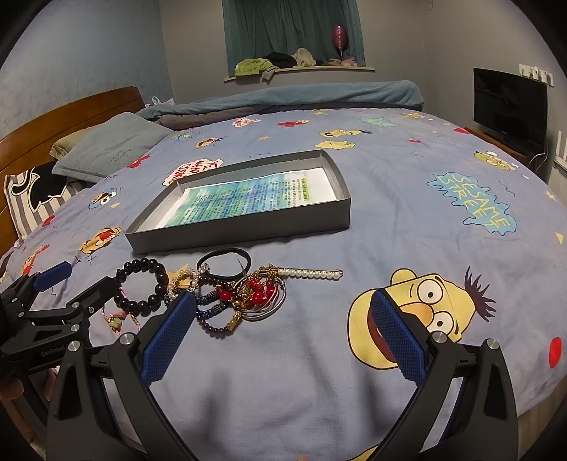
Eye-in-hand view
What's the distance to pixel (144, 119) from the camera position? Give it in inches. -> 41.2
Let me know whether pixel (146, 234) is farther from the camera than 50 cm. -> No
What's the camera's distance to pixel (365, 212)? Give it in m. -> 0.250
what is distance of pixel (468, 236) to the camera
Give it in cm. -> 18.8
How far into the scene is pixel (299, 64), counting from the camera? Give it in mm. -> 1873
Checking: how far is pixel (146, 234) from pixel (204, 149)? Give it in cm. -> 52.1
